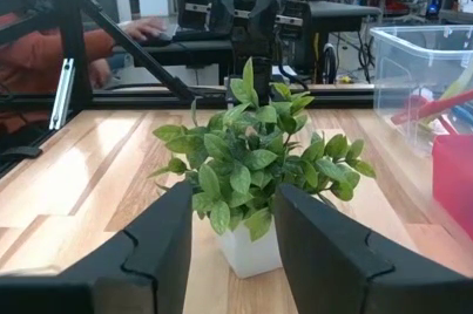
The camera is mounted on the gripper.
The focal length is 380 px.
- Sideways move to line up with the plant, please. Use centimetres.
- 1.9cm to the right
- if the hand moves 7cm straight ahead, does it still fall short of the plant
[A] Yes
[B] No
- A
